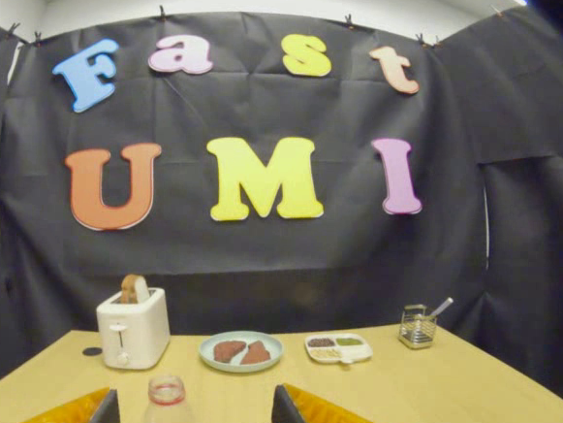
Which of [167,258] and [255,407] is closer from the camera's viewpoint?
[255,407]

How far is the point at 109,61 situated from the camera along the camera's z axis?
2.956 ft

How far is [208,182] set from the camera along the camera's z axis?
912mm

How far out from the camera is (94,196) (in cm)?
82.9

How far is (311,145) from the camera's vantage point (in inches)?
38.99

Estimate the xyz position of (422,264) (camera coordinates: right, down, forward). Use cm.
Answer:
(51.4, 18.3, 101.2)

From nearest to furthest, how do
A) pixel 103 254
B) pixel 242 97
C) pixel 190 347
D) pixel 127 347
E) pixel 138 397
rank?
pixel 138 397 < pixel 127 347 < pixel 190 347 < pixel 103 254 < pixel 242 97

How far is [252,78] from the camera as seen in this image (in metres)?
0.98

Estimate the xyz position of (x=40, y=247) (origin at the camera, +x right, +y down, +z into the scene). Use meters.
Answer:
(-0.733, 0.103, 0.745)

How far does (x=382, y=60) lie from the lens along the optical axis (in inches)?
43.04

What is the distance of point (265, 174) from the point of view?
0.95 meters

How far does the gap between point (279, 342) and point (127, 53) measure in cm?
120.3

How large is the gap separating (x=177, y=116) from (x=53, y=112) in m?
0.47

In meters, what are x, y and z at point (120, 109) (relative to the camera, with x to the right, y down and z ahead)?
(-0.498, -0.417, 0.890)

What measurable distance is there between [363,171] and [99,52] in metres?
1.08

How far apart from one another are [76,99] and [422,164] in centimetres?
124.5

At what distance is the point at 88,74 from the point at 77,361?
1.09 m

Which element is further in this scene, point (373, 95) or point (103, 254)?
point (373, 95)

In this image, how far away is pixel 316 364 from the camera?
2.007 ft

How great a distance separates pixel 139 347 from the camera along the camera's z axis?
0.53m

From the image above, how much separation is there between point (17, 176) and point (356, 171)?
1.11 meters

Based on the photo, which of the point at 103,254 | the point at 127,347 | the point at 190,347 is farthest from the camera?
the point at 103,254

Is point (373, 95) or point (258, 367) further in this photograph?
point (373, 95)
